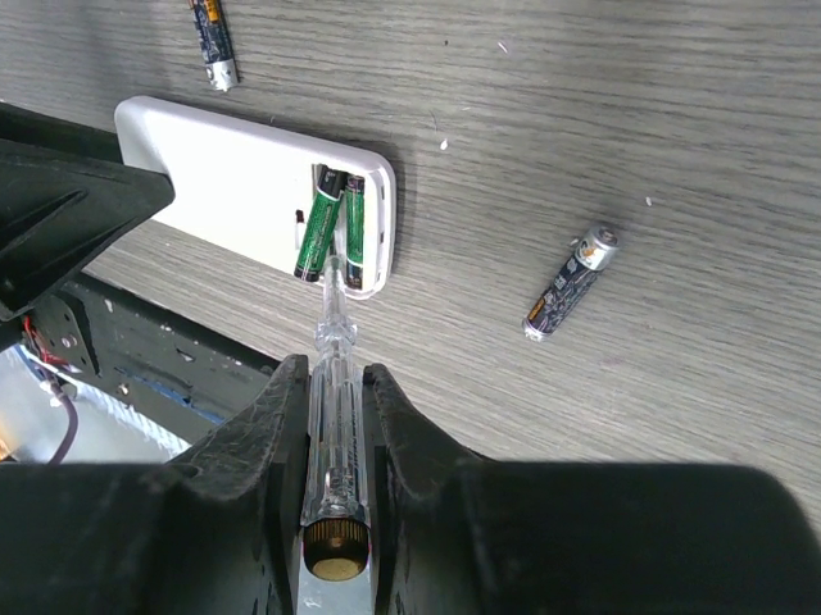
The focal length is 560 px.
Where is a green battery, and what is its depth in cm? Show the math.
Pixel: (331, 178)
Edges: (307, 281), (333, 170)
Size in pixels = √((333 - 307)² + (281 - 170)²) = 114 px
Physical size ≈ 4.0 cm
Depth = focal length × physical size / size in pixels = 560 × 4.0 / 114 = 19.6 cm
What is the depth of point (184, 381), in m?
0.359
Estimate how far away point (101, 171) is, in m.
0.207
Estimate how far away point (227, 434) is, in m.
0.092
